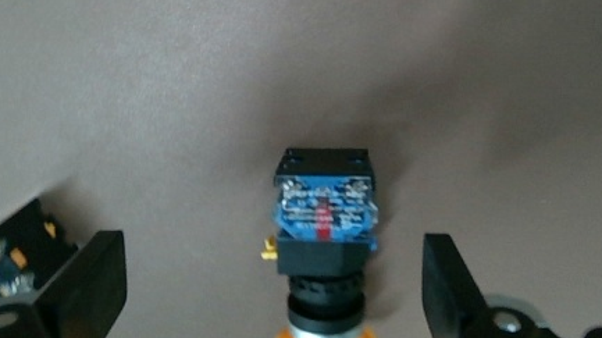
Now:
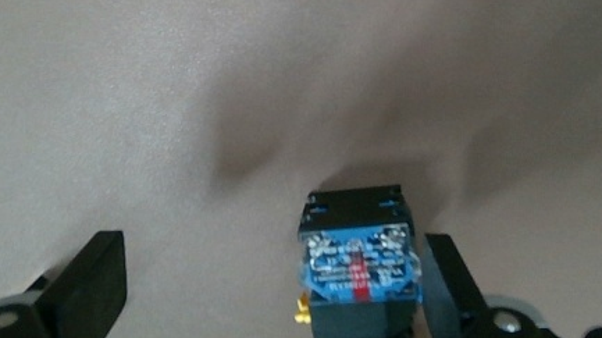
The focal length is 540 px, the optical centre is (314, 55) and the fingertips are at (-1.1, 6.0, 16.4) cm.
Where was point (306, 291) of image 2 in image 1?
[275, 230]
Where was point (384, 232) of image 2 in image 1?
[349, 183]
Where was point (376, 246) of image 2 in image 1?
[340, 194]
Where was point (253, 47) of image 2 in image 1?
[254, 13]
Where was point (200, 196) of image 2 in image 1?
[189, 141]
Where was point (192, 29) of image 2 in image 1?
out of view
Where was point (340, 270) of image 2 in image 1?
[307, 212]
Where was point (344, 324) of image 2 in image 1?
[304, 260]
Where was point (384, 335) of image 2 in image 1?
[338, 273]
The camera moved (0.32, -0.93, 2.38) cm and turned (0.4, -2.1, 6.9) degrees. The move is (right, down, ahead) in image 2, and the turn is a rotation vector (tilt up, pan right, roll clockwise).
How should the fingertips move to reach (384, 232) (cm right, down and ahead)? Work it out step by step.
In image 1: (349, 183)
Lens distortion: small
With the camera's turn undone = (349, 183) rotated by (-0.4, 2.1, -6.9) degrees = (384, 181)
Parallax in y = 181 - 232 = -51 px
Pixels from centre = 181 - 55 = 126 px
Depth = (focal length * move down - pixels from centre * move ahead) / parallax = (540 * (-0.93) - 126 * 2.38) / (-51) = (-502.2 - 299.88) / (-51) = -802.08 / (-51) = 15.7 cm
Right of the camera = (x - centre x) * depth / focal length = (384 - 314) * 15.7 / 540 = 2.0 cm
Down from the camera = (y - centre y) * depth / focal length = (232 - 55) * 15.7 / 540 = 5.1 cm
Offset = (right, down, depth) - fingertips = (2.0, 5.1, 15.7) - (-1.1, 6.0, 16.4) = (3.1, -0.9, -0.7) cm
Between the fingers? maybe
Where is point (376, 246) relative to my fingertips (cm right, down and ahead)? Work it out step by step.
In image 1: (340, 194)
Lens distortion: small
With the camera's turn undone = (340, 194) rotated by (-0.4, 2.1, -6.9) degrees = (377, 193)
Parallax in y = 193 - 246 = -53 px
Pixels from centre = 193 - 55 = 138 px
Depth = (focal length * move down - pixels from centre * move ahead) / parallax = (540 * (-0.93) - 138 * 2.38) / (-53) = (-502.2 - 328.44) / (-53) = -830.64 / (-53) = 15.7 cm
Right of the camera = (x - centre x) * depth / focal length = (376 - 314) * 15.7 / 540 = 1.8 cm
Down from the camera = (y - centre y) * depth / focal length = (246 - 55) * 15.7 / 540 = 5.6 cm
Offset = (right, down, depth) - fingertips = (1.8, 5.6, 15.7) - (-1.1, 6.0, 16.4) = (2.9, -0.4, -0.7) cm
Between the fingers? maybe
